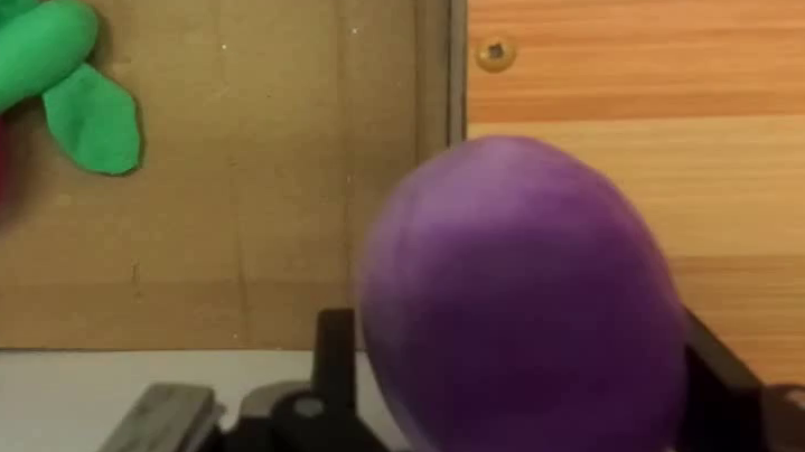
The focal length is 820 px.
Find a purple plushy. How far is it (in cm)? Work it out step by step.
Position in the image: (521, 308)
Edges: (380, 383), (667, 270)
Span in the image = √((667 - 380)² + (383 - 270)²) = 308 px
Real span ≈ 5.4 cm
Distance from the camera = focal length × real span / span in the image = 820 × 5.4 / 308 = 14.4 cm
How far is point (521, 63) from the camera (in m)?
0.18
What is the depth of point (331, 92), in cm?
26.6
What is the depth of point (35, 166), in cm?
29.0
